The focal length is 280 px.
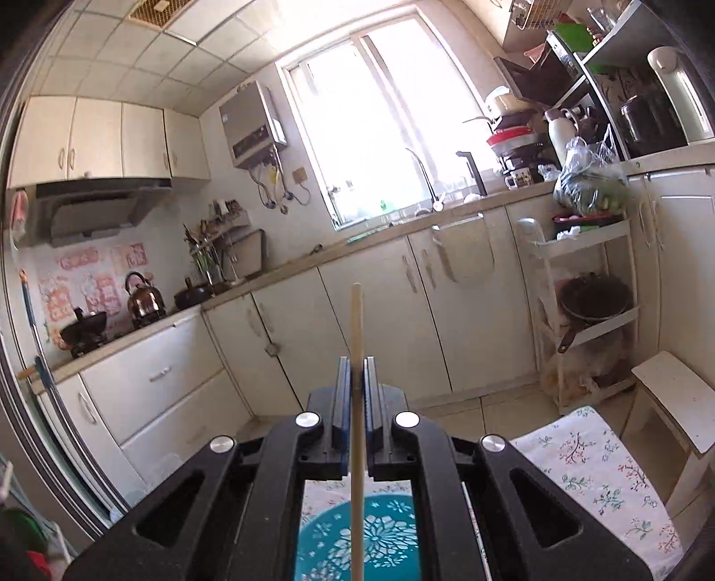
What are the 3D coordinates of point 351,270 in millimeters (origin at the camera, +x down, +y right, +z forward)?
(-109, -27, 1025)

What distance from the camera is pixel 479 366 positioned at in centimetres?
98.2

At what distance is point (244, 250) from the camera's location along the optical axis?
1656mm

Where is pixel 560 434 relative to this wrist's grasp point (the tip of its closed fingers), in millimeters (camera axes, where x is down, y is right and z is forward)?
(155, 284, 145)

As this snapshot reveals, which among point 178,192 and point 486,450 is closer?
point 486,450

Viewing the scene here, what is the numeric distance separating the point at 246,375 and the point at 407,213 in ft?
4.012

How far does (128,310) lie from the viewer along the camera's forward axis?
114.1 cm

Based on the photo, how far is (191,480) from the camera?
0.167 ft

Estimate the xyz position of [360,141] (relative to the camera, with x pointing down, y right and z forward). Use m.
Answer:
(-0.937, 0.013, 1.439)

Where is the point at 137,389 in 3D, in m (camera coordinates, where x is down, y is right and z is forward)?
(0.376, -0.924, 0.828)

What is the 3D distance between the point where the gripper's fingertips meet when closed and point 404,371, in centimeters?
99.9

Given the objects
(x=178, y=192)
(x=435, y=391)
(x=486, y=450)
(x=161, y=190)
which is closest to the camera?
(x=486, y=450)

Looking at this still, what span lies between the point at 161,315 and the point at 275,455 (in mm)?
1571

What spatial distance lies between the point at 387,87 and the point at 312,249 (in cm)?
113.4

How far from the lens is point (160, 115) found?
122.2cm

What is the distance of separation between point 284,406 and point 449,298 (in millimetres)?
979

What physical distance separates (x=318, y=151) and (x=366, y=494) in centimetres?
171.2

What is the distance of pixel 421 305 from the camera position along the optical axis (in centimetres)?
98.4

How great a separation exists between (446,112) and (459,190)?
1.650 feet

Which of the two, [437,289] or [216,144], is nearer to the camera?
[437,289]

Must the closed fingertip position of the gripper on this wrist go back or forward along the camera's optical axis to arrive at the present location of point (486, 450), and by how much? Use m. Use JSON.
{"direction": "back", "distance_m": 0.066}

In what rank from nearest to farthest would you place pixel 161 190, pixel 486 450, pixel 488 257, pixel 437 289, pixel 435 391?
1. pixel 486 450
2. pixel 488 257
3. pixel 437 289
4. pixel 435 391
5. pixel 161 190

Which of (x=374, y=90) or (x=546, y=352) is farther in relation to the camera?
(x=374, y=90)

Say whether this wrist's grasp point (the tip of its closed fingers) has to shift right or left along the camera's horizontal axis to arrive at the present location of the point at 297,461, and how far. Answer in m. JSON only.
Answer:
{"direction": "left", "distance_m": 0.018}

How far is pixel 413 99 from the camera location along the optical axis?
129.0 cm

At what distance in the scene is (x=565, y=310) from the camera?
2.319 ft

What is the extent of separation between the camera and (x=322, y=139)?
1.493m
